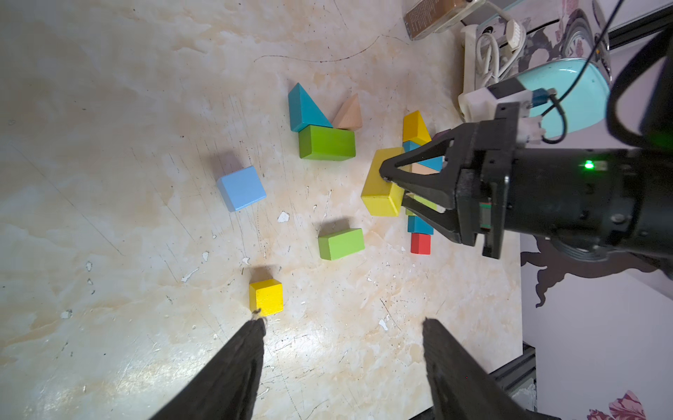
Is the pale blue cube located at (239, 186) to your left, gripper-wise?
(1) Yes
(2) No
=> (1)
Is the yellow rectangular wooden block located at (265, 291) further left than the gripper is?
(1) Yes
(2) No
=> (1)
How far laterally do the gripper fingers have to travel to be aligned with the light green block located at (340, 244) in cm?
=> right 0.2 cm
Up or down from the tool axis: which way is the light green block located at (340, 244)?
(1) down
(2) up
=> (1)
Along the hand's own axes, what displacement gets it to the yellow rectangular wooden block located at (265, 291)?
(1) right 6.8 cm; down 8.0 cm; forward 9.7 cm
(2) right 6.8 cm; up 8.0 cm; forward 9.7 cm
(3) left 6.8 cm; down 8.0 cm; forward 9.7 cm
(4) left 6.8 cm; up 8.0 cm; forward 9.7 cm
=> (3)
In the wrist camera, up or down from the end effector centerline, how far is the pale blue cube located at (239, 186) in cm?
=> up 0.7 cm
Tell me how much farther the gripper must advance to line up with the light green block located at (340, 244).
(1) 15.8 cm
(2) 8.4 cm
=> (1)
